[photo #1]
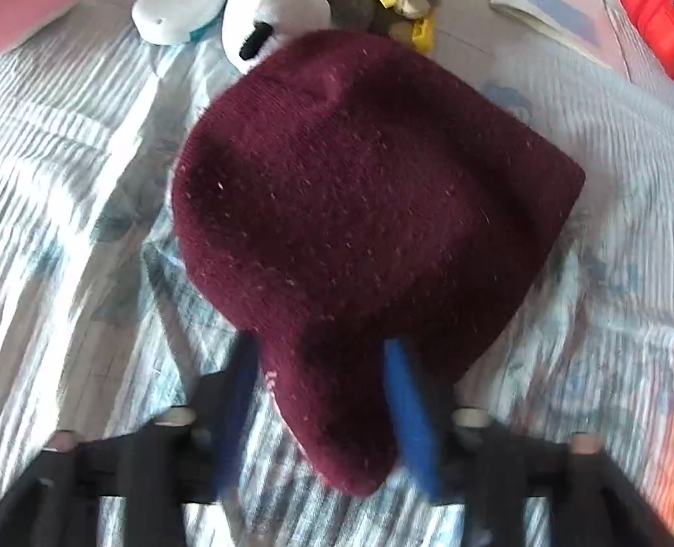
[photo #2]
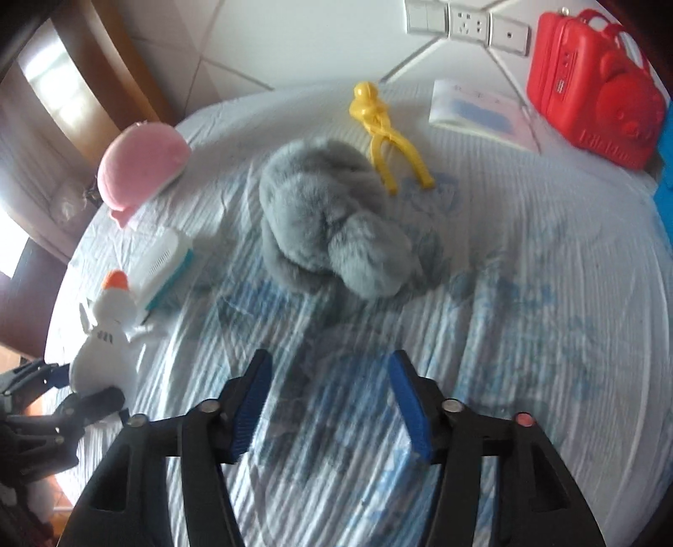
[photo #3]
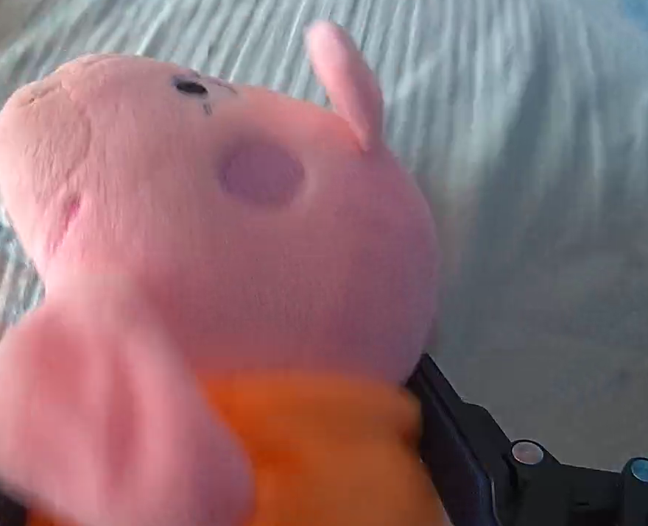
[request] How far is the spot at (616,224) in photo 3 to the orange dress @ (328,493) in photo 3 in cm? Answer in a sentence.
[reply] My estimate is 19.3 centimetres.
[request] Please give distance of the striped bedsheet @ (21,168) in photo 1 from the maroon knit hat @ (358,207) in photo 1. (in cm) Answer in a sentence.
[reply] They're about 20.8 centimetres apart.
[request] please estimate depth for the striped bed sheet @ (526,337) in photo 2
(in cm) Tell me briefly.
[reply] 15.9 centimetres.
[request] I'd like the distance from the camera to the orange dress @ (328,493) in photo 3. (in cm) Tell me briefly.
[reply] Close to 7.3 centimetres.
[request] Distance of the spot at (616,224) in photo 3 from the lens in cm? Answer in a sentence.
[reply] The camera is 18.9 centimetres from the spot at (616,224) in photo 3.
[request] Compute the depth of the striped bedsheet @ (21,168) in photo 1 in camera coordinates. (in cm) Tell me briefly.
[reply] Depth: 17.8 centimetres.
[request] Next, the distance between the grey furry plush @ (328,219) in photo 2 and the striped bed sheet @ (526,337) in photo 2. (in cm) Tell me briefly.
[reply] approx 17.6 centimetres
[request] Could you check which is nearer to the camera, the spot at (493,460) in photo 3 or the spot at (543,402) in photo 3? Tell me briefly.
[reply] Should be the spot at (493,460) in photo 3.
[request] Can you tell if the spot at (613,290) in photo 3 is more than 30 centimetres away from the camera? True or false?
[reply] False
